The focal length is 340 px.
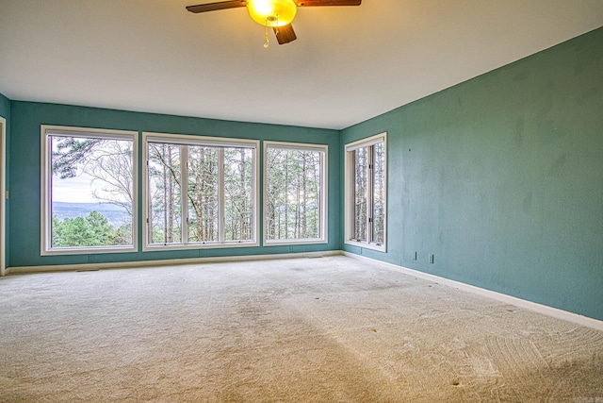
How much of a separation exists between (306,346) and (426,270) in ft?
9.38

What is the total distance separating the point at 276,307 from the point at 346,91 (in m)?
2.90

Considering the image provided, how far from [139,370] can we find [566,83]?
4189 millimetres

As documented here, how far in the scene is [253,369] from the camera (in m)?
2.16

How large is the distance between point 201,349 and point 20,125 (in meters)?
4.90

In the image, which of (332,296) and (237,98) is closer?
(332,296)

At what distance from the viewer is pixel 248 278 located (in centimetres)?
473

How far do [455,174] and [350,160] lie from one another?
8.83 ft

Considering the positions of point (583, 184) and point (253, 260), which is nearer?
point (583, 184)

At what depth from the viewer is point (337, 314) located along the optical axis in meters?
3.22

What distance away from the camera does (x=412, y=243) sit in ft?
16.7

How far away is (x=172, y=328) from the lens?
2.85 metres

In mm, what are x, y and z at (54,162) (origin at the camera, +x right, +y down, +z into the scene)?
(-3869, -604, 5367)

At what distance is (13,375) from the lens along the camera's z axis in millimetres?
2078

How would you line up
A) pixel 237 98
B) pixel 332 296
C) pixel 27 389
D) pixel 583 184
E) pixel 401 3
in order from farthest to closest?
pixel 237 98, pixel 332 296, pixel 583 184, pixel 401 3, pixel 27 389

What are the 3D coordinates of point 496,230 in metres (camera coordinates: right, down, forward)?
(2.16, 0.32, 3.81)

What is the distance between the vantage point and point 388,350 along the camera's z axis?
245 cm

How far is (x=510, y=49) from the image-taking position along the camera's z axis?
3334 millimetres

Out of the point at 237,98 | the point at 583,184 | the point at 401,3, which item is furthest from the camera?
the point at 237,98

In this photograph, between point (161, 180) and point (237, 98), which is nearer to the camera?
point (237, 98)

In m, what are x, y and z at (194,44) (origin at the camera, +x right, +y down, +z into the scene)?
(-1.01, -1.48, 3.25)

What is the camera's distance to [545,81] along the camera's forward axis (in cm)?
333

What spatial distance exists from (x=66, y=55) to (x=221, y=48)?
163 centimetres
